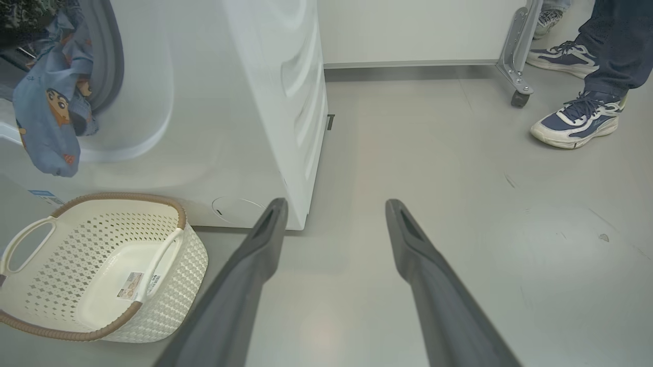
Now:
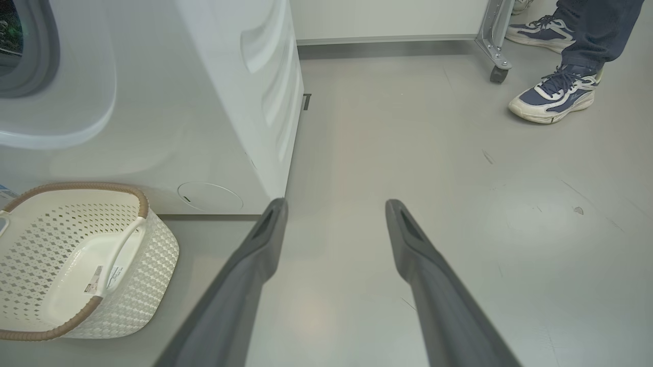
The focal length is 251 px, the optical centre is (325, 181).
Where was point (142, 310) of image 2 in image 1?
[173, 317]
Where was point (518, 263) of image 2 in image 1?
[542, 289]
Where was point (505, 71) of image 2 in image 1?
[526, 96]
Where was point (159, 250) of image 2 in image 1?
[192, 259]
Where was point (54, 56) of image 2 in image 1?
[118, 82]
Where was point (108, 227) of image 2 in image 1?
[143, 235]
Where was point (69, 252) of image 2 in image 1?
[105, 257]
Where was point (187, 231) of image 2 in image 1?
[217, 242]
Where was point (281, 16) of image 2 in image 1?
[312, 45]
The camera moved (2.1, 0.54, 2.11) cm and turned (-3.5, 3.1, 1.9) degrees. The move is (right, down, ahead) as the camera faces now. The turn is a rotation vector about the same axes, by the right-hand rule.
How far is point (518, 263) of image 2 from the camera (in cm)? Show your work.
In image 1: (542, 289)
Lens distortion: too large to triangulate
Depth by eye ≈ 42.5 cm
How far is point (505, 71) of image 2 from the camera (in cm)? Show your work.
In image 1: (526, 96)
Lens distortion: small
Corrected for the turn = (526, 96) rotated by (3.5, -3.1, -1.9) degrees = (506, 76)
Shift in y = 76 - 71 = 5 px, too small to triangulate
Depth by eye ≈ 71.7 cm
